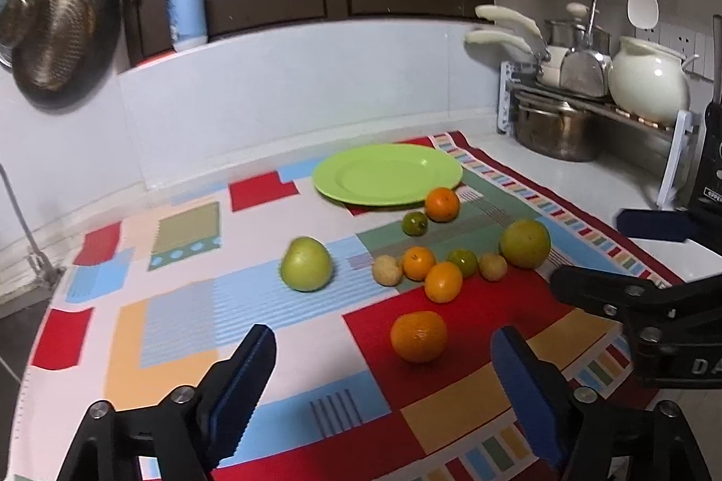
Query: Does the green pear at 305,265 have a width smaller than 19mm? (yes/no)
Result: No
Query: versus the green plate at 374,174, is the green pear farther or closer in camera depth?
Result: Closer
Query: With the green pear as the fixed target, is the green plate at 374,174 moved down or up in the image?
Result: Down
